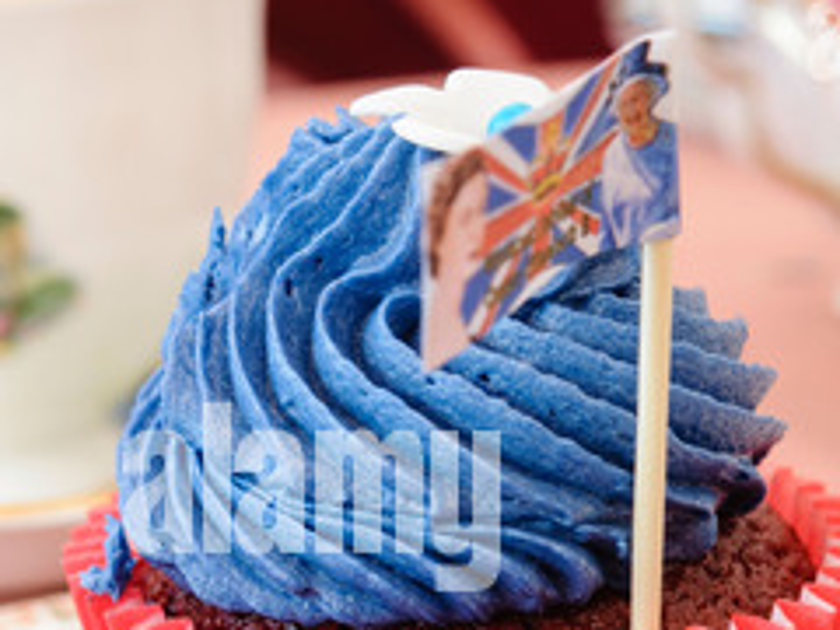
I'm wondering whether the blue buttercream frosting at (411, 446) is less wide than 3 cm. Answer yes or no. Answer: No.
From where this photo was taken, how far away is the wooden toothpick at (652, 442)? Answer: 24.4 cm.
